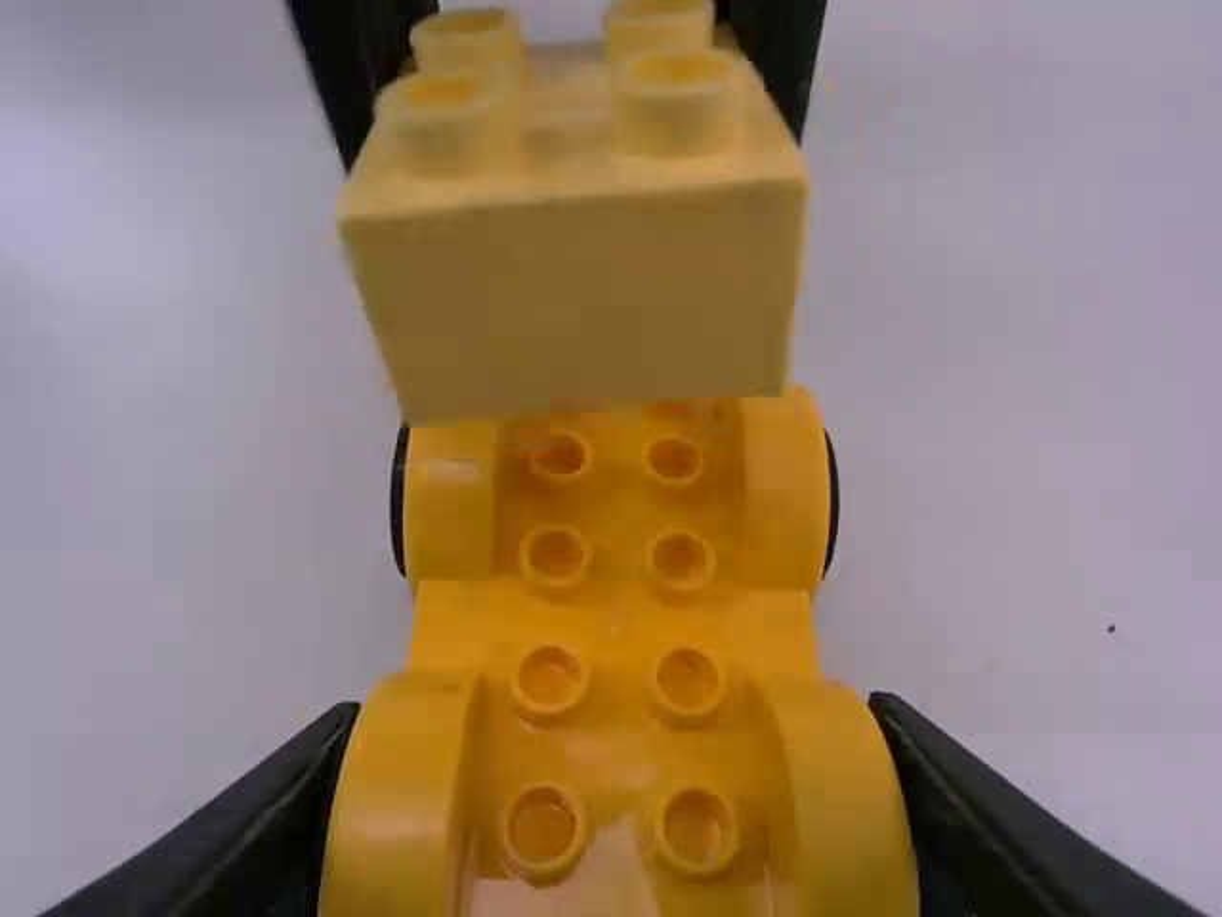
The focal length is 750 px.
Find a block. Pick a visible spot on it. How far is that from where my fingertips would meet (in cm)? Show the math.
Where the fingertips would meet: at (618, 742), depth ≈ 9.5 cm
Block: at (575, 218), depth ≈ 5.3 cm
Forward = object depth - fingertip depth = 5.3 - 9.5 = -4.2 cm
Right of the fingertips ≈ -0.3 cm
Down from the fingertips ≈ -5.2 cm
Total distance = √(forward² + right² + down²) = √((-4.2)² + (-0.3)² + (-5.2)²) = 6.7 cm
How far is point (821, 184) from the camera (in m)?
0.20
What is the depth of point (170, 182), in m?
0.19
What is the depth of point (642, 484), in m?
0.10
